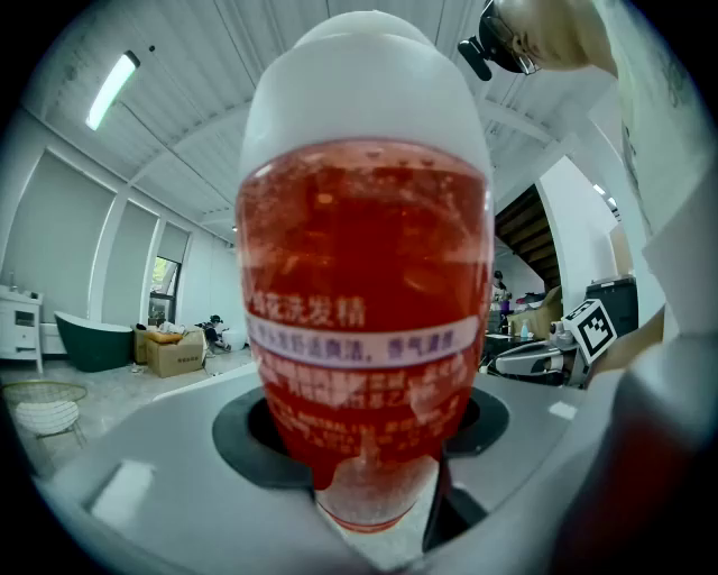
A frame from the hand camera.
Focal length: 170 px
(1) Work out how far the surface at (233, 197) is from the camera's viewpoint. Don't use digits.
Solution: seven feet
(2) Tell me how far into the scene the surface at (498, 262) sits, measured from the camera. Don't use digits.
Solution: twelve feet
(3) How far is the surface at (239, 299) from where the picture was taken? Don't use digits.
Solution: thirteen feet
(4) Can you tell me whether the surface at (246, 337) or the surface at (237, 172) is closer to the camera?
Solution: the surface at (237, 172)
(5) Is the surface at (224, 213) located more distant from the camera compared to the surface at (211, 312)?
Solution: no
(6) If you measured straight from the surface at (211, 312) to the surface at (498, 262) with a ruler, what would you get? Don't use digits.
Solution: twenty-four feet
